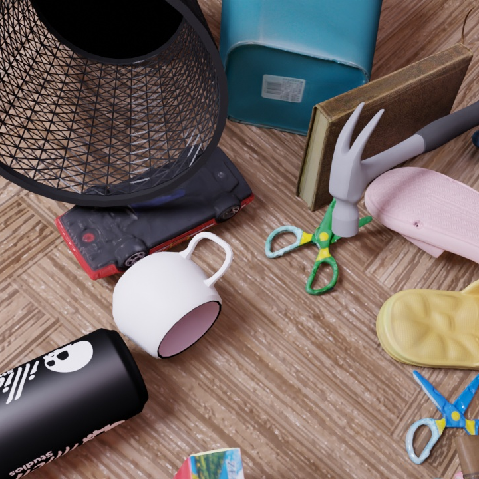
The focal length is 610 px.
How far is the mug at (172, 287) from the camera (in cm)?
55.2
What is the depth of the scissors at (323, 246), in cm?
66.4
